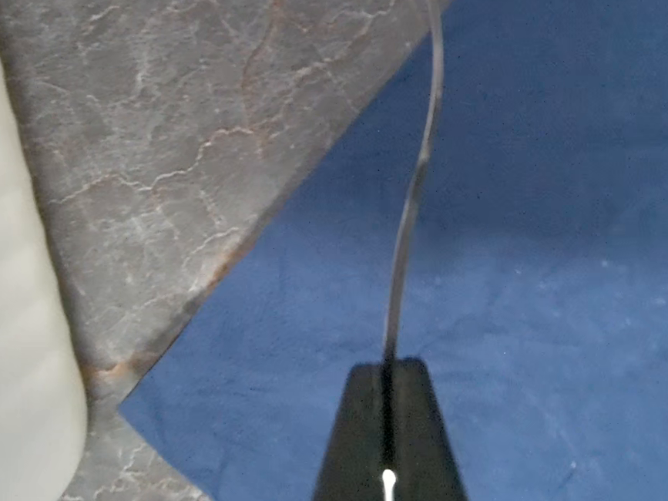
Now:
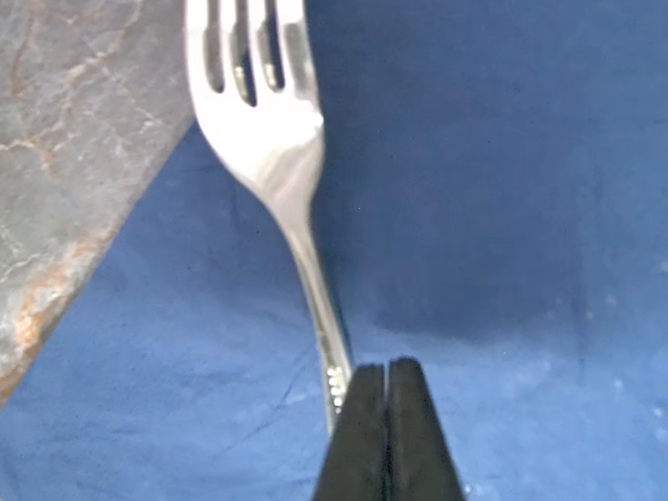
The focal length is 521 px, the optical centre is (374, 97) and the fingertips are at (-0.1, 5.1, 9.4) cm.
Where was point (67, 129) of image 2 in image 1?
[285, 120]
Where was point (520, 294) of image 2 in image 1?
[633, 281]
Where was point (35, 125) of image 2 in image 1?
[257, 115]
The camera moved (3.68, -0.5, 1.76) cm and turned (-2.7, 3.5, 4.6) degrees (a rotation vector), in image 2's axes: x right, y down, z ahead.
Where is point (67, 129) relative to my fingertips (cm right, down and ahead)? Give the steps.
Match in image 1: (285, 120)
Lens distortion: small
Without the rotation = (285, 120) rotated by (2.7, -3.5, -4.6) degrees = (253, 104)
Shift in x = 253 − 67 = 186 px
Pixels from centre = 253 − 374 = -121 px
Depth = (focal length × move right − pixels from centre × move ahead) / shift = (521 × 3.68 − (-121) × 1.76) / 186 = (1917.28 − (-212.96)) / 186 = 2130.24 / 186 = 11.5 cm
Right of the camera = (x − centre x) × depth / focal length = (67 − 374) × 11.5 / 521 = -6.8 cm
Down from the camera = (y − centre y) × depth / focal length = (129 − 97) × 11.5 / 521 = 0.7 cm
Offset = (right, down, depth) − fingertips = (-6.8, 0.7, 11.5) − (-0.1, 5.1, 9.4) = (-6.7, -4.4, 2.1) cm
Between the fingers? no
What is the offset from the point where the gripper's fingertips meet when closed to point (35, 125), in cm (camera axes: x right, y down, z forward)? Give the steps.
Match in image 1: (257, 115)
Lens distortion: small
Without the rotation = (257, 115) rotated by (2.7, -3.5, -4.6) degrees = (224, 101)
Shift in x = 224 − 35 = 189 px
Pixels from centre = 224 − 374 = -150 px
Depth = (focal length × move right − pixels from centre × move ahead) / shift = (521 × 3.68 − (-150) × 1.76) / 189 = (1917.28 − (-264)) / 189 = 2181.28 / 189 = 11.5 cm
Right of the camera = (x − centre x) × depth / focal length = (35 − 374) × 11.5 / 521 = -7.5 cm
Down from the camera = (y − centre y) × depth / focal length = (125 − 97) × 11.5 / 521 = 0.6 cm
Offset = (right, down, depth) − fingertips = (-7.5, 0.6, 11.5) − (-0.1, 5.1, 9.4) = (-7.4, -4.5, 2.1) cm
Between the fingers? no
